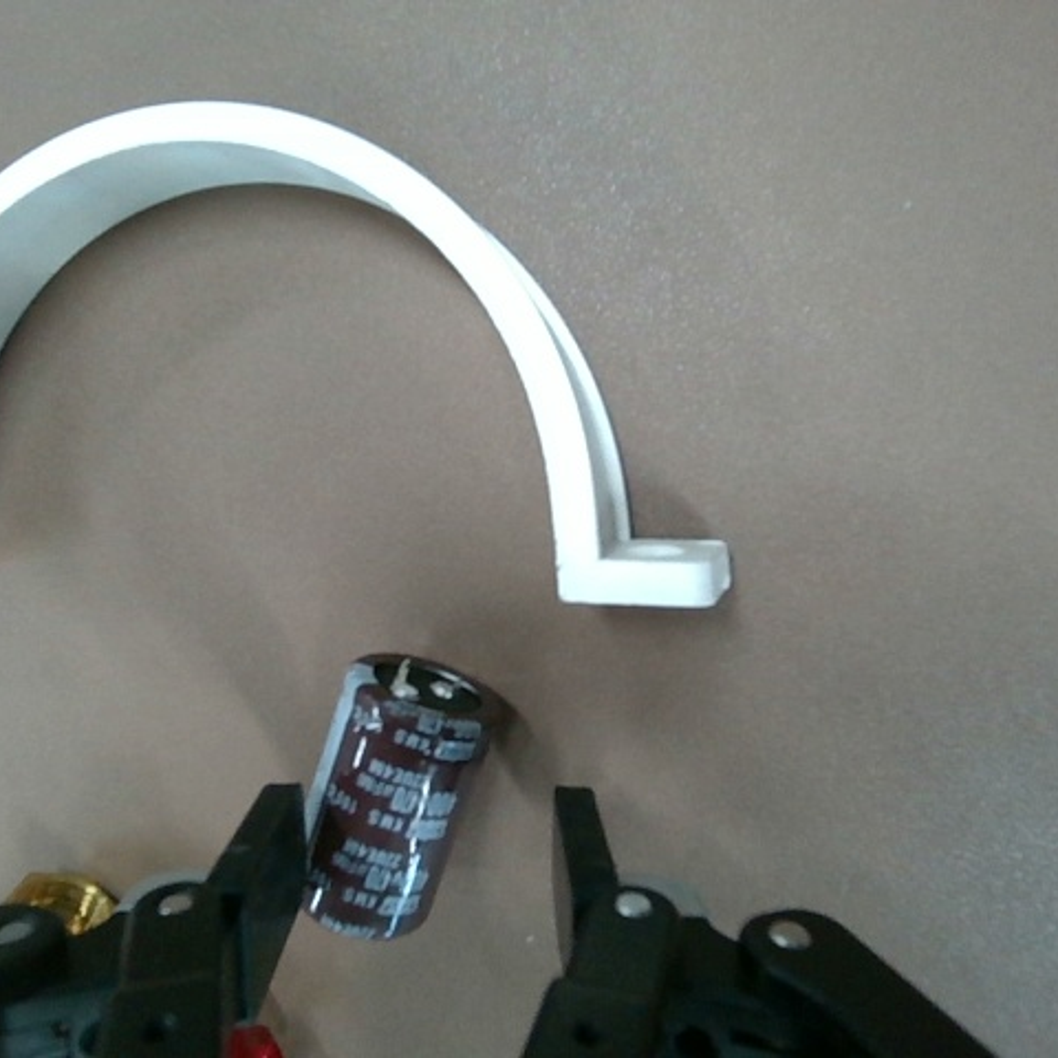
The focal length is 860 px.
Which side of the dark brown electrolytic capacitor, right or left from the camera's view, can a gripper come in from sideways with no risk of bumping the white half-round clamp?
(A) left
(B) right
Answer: B
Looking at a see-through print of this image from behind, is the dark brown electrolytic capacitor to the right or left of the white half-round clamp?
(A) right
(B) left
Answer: B
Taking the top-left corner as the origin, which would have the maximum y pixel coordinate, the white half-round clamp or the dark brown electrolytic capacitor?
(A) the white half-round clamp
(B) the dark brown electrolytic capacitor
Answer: B
